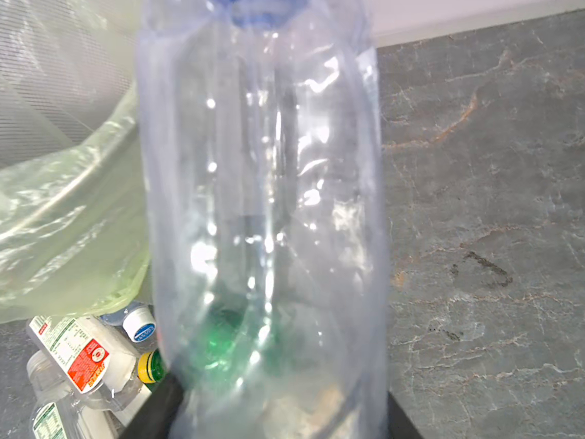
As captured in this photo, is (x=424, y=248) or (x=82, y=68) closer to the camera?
(x=82, y=68)

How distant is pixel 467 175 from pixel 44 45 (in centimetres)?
43.0

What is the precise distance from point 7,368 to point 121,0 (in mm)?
498

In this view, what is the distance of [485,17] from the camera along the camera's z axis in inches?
17.87

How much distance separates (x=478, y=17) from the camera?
458 millimetres

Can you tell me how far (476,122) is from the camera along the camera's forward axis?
404 mm

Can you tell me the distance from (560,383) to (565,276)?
0.276ft

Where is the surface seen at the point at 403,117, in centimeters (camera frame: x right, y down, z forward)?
(13.6, -11.9, 43.2)

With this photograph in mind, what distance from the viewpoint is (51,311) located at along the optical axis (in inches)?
6.67

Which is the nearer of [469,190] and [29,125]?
[29,125]

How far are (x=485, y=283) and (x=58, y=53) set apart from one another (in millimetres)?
439

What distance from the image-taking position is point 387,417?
8.3cm

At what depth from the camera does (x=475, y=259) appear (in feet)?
1.159

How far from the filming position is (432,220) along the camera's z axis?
0.378 meters

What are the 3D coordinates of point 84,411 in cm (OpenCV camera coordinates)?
(-23.2, 19.7, 37.8)

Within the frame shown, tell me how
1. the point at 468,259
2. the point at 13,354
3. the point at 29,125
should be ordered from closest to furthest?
the point at 29,125 → the point at 468,259 → the point at 13,354

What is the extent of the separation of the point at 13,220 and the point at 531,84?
488 mm

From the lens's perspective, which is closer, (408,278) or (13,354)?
(408,278)

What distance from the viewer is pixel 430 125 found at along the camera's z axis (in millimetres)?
418

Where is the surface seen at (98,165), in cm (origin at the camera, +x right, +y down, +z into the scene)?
(-8.2, -2.1, 13.8)

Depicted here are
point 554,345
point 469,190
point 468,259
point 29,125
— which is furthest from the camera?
point 469,190

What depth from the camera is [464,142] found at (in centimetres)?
39.9

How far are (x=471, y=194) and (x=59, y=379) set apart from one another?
50.2cm
